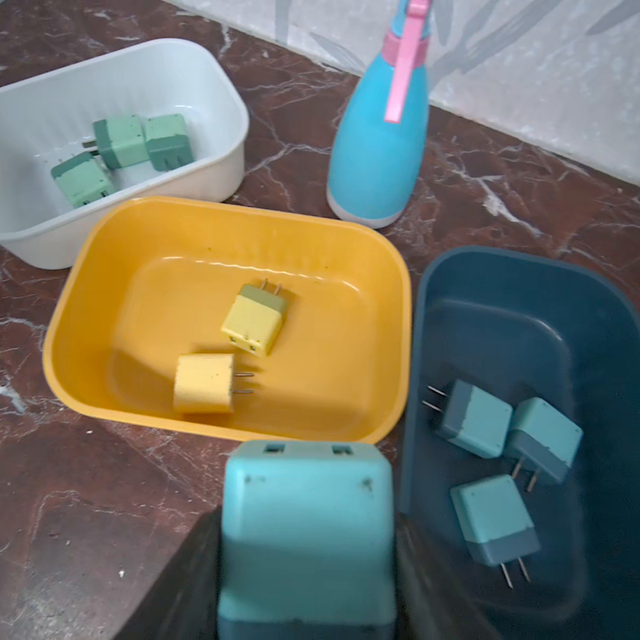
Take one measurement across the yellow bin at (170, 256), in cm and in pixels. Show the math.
True span ≈ 24.5 cm
Opposite edges: (60, 297), (410, 347)
Span in the image = √((410 - 60)² + (347 - 297)²) = 354 px
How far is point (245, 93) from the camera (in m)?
0.427
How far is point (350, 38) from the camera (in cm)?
45.1
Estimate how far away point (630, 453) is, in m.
0.245
